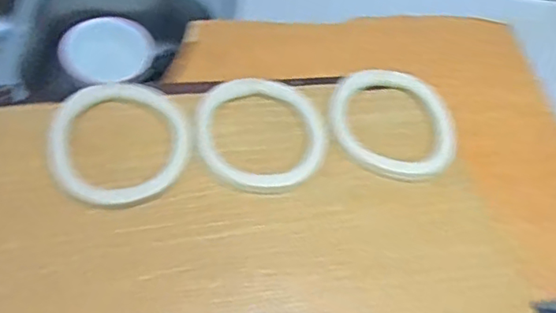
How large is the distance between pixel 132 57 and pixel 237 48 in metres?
0.233

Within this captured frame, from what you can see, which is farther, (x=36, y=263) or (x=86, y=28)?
(x=86, y=28)

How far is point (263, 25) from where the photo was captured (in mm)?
916

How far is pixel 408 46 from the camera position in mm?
973

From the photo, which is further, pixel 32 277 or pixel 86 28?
pixel 86 28

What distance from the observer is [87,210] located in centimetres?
68.0

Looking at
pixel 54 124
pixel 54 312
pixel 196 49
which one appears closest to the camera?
pixel 54 312

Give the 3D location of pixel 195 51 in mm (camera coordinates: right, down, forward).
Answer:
(-131, -165, 885)

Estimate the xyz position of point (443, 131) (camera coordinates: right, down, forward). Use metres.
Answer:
(0.245, -0.038, 0.852)

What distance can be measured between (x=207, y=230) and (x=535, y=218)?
1.637 feet

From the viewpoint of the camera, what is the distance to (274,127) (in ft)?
2.703

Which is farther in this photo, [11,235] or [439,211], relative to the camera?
[439,211]

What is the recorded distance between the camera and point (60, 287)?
637 mm

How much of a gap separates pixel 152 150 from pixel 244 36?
10.44 inches

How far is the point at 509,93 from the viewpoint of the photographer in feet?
3.179

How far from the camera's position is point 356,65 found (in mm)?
926

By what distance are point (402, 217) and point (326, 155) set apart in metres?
0.136

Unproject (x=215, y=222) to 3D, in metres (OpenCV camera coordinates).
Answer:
(-0.079, 0.083, 0.723)

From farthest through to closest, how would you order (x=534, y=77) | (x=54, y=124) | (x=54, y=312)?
(x=534, y=77) > (x=54, y=124) > (x=54, y=312)

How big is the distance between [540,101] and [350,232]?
1.421 ft

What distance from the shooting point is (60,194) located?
2.236 feet

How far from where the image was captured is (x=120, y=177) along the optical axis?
70.8 centimetres

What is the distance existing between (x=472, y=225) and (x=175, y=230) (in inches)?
16.23
